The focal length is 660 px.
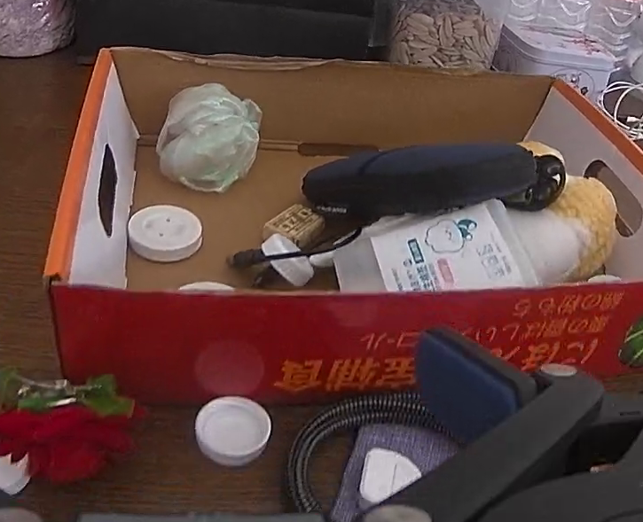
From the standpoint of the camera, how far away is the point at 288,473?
246 mm

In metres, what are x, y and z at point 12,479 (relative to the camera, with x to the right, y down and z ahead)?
(-0.110, 0.085, 0.218)

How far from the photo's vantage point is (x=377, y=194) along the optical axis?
0.335 meters

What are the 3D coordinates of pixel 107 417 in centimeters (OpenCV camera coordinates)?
(-7.0, 5.5, 21.3)

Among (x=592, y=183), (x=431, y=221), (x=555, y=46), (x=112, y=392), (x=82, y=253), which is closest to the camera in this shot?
(x=112, y=392)

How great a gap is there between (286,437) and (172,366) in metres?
0.057

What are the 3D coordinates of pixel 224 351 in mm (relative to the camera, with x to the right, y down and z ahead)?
(-36, 35, 252)

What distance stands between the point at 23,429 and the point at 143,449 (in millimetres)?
60

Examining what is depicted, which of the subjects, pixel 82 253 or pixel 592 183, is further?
pixel 592 183

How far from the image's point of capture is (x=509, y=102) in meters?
0.468

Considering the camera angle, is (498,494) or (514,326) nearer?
(498,494)

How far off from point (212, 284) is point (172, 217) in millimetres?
50

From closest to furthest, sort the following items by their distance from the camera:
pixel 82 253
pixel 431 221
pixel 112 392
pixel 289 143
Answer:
pixel 112 392 → pixel 82 253 → pixel 431 221 → pixel 289 143

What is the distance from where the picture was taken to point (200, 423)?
0.845 feet

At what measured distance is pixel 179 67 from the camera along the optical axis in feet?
1.322

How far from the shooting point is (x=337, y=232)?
37.6 cm

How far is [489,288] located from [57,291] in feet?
0.529

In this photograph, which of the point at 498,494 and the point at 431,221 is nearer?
the point at 498,494

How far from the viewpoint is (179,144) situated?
383 mm

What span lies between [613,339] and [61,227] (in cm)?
25.4

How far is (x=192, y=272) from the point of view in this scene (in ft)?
1.120

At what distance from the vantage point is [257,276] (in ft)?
1.121

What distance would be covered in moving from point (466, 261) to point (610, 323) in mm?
81
